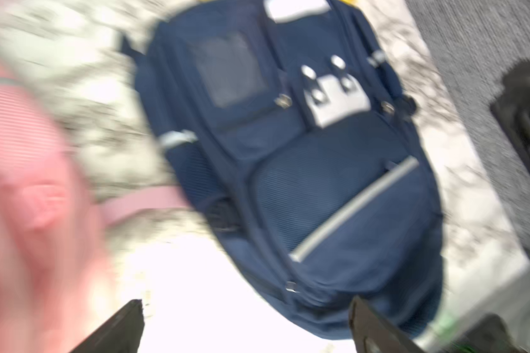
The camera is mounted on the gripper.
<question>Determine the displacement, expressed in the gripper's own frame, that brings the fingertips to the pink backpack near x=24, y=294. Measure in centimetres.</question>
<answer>left by 16.5 cm, down by 5.5 cm and forward by 4.8 cm</answer>
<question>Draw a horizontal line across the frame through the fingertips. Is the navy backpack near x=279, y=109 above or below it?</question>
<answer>above</answer>
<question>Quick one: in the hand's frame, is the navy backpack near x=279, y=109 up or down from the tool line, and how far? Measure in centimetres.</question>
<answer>up by 4.9 cm</answer>
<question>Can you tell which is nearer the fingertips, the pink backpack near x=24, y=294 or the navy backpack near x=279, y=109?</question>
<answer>the pink backpack</answer>
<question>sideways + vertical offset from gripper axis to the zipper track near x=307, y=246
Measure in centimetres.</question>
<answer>right by 7.1 cm and down by 6.5 cm</answer>
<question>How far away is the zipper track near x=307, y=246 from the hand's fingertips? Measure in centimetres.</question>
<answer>14.6 cm</answer>
